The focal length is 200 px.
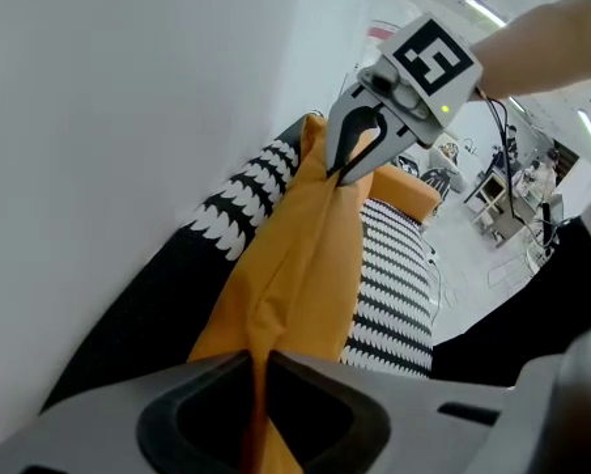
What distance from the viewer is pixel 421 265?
74.2 centimetres

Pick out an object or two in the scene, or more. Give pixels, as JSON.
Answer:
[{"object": "plain white wall", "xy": [102, 96]}]

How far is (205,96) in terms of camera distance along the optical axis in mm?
167

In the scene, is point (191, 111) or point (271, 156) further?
point (271, 156)

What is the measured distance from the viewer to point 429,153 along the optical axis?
3335mm

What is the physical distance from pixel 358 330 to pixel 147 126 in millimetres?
526

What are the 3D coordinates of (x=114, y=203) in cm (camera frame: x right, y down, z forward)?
(-13.5, -3.0, 11.1)

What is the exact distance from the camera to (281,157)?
0.378 meters

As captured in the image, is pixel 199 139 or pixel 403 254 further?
pixel 403 254

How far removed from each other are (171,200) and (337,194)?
17.8cm

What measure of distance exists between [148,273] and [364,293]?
50.8 cm

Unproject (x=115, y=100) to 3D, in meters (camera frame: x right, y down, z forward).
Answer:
(-0.109, -0.093, 0.082)

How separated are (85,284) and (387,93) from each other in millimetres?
334

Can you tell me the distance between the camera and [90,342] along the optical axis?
0.101 meters

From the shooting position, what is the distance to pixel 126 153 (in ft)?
0.354

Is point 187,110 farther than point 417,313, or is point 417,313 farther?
point 417,313

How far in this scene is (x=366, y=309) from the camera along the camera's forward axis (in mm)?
492

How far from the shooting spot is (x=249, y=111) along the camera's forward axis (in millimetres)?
275
